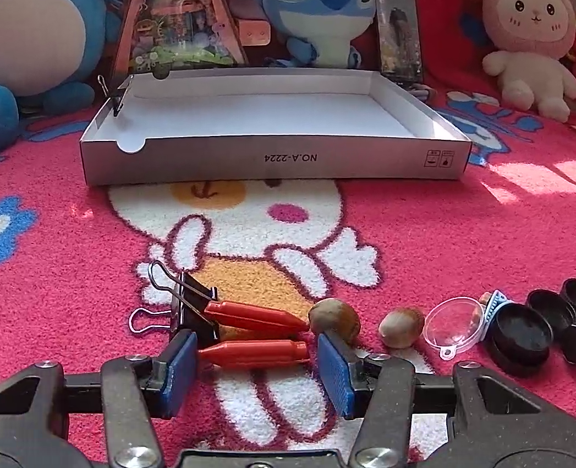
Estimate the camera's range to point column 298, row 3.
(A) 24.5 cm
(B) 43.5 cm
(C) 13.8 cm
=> B
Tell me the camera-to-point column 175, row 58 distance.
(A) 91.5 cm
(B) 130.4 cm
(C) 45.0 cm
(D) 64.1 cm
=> C
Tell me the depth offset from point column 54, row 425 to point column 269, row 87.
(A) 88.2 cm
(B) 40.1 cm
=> B
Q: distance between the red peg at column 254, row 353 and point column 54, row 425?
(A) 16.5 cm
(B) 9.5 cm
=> B
